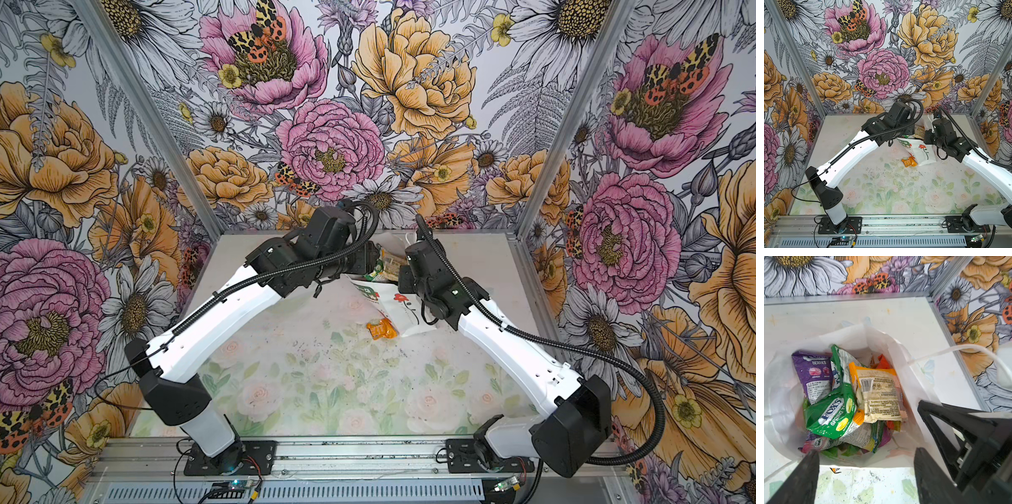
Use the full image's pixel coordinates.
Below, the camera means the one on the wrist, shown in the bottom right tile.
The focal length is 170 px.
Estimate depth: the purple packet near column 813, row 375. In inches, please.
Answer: 9.2 in.
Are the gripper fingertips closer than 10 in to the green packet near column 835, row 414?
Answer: Yes
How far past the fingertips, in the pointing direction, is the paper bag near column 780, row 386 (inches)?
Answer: It's 5.1 in.
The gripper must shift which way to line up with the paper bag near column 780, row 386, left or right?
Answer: Left!
